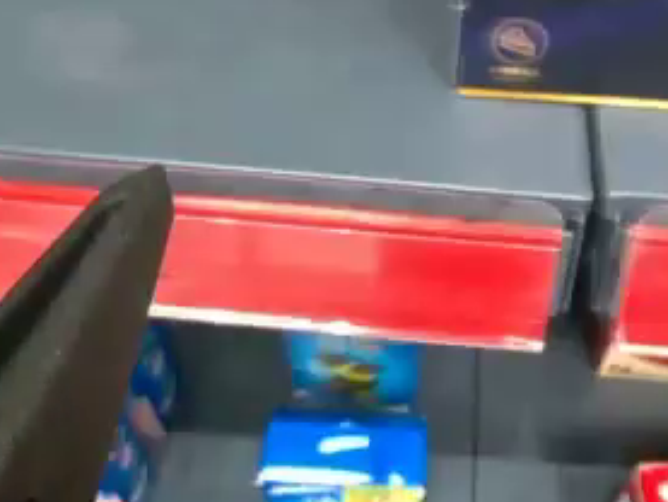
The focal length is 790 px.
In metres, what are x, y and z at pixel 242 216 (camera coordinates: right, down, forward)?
(-0.026, -0.010, 0.230)

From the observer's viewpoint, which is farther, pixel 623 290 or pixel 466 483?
pixel 466 483

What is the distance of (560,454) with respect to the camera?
0.582 meters

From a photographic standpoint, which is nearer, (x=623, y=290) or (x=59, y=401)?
(x=59, y=401)

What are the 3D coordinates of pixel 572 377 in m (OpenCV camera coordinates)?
(0.188, 0.100, 0.614)

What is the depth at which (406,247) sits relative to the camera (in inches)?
8.91

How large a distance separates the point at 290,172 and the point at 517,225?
0.067 metres

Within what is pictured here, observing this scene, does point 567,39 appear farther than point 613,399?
No

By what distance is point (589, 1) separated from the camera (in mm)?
214

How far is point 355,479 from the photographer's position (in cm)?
45.9

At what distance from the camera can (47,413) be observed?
0.281 ft

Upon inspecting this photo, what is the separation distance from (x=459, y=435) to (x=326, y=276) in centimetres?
39.6

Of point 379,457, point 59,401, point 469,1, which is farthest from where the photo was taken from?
point 379,457

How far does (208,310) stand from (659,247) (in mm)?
135

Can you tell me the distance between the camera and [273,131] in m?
0.244

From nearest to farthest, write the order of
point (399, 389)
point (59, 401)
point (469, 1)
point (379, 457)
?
point (59, 401), point (469, 1), point (379, 457), point (399, 389)

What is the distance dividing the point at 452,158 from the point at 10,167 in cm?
12.9

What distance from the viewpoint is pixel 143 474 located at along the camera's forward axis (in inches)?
22.56

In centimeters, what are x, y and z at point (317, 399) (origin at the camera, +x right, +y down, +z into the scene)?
(-1.2, 10.8, 59.4)

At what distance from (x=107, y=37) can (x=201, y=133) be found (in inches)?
2.27

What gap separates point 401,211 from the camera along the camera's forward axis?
225mm

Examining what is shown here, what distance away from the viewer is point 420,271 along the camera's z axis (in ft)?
0.754

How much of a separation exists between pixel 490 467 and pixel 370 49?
0.403 m
